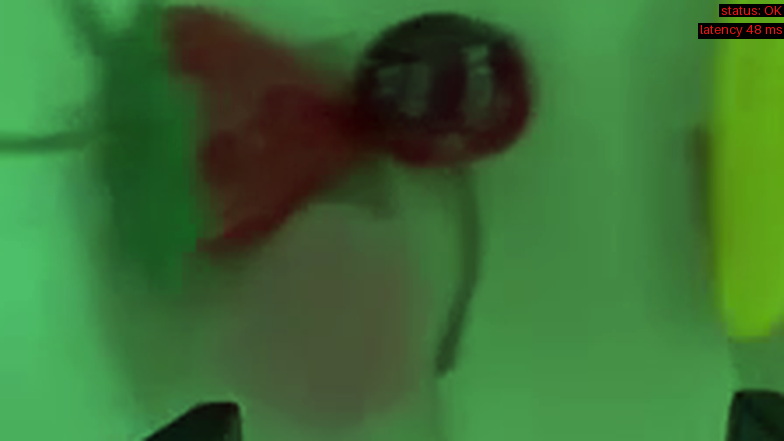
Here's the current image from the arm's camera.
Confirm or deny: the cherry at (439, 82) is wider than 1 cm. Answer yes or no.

Yes.

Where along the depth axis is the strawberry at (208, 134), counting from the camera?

Approx. 13.6 cm.

